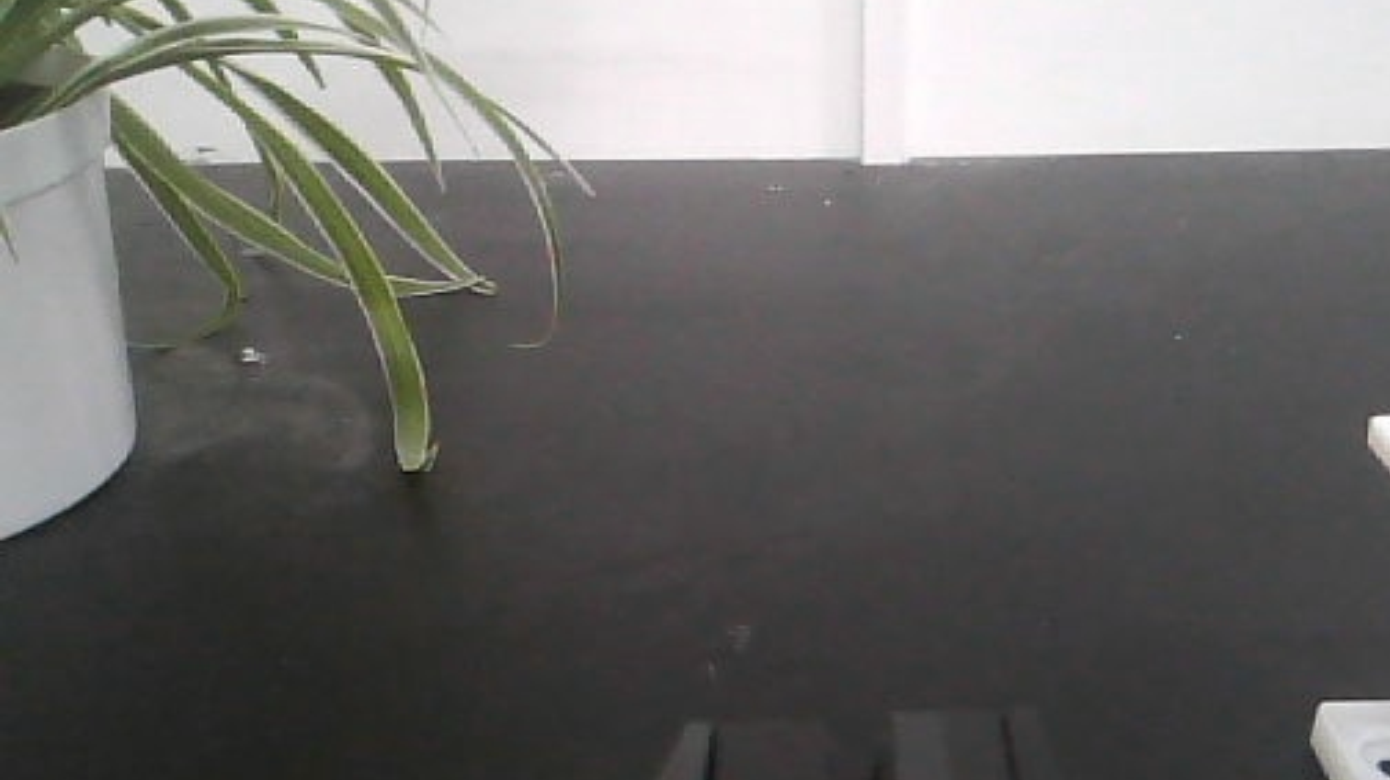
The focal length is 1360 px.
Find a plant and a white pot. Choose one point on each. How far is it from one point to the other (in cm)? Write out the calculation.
Plant: pixel (279, 42), depth: about 43.9 cm
White pot: pixel (51, 321), depth: about 43.9 cm
Offset in the image plane: about 11.5 cm
Depth offset = 43.9 - 43.9 = 0.0 cm
Distance = sqrt(offset in the image plane^2 + depth offset^2) = sqrt(11.5^2 + 0.0^2) = 11.5 cm
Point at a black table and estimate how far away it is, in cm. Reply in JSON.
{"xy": [911, 428], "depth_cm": 52.4}
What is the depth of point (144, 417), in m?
0.53
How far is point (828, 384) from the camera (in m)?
0.56
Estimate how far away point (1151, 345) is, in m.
0.59
